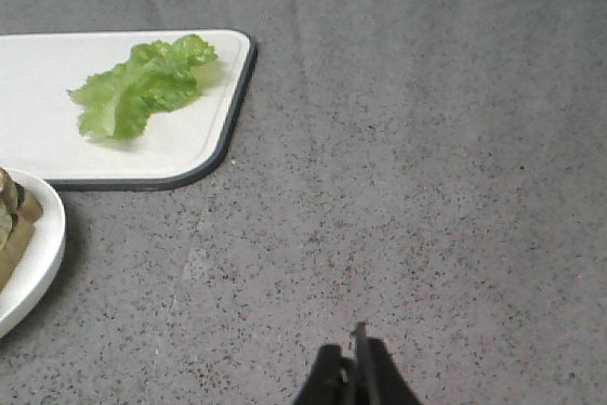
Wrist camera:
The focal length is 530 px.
jaw tip to the plate at 35,272 distance: 30.4 centimeters.
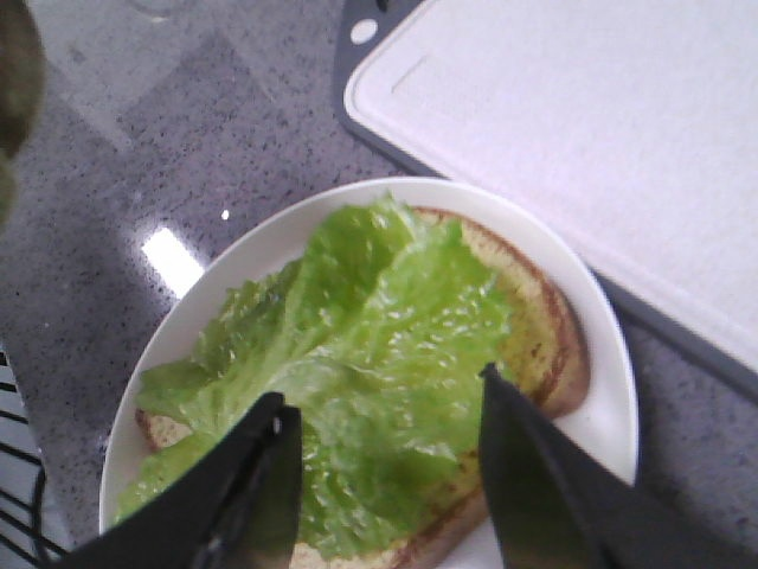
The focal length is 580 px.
jaw tip to the sandwich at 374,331 distance: 6.6 centimeters.
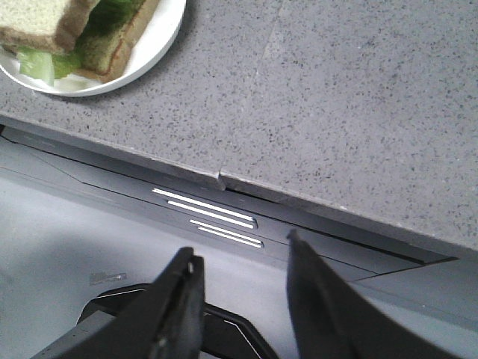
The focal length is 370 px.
jaw tip to the sandwich distance: 22.2 centimeters.
